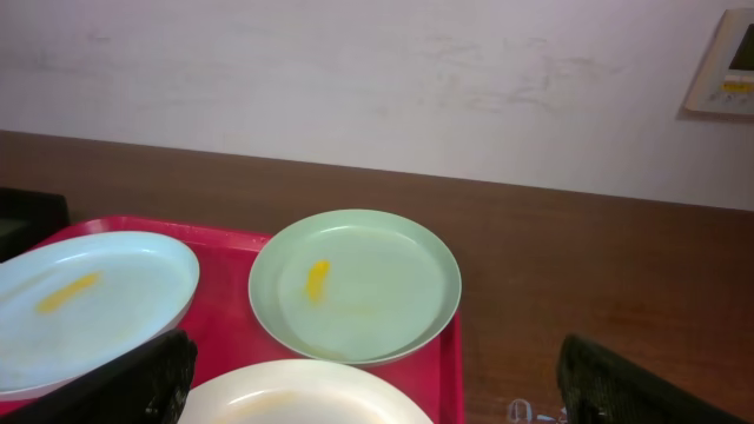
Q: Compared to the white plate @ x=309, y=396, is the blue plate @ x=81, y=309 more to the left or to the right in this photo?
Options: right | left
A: left
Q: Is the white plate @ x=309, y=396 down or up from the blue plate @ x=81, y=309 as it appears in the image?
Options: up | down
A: down
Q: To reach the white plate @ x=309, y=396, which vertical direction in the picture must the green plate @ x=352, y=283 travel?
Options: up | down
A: down
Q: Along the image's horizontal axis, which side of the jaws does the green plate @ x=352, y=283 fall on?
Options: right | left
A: left
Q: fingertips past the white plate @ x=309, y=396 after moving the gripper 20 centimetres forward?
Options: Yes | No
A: Yes
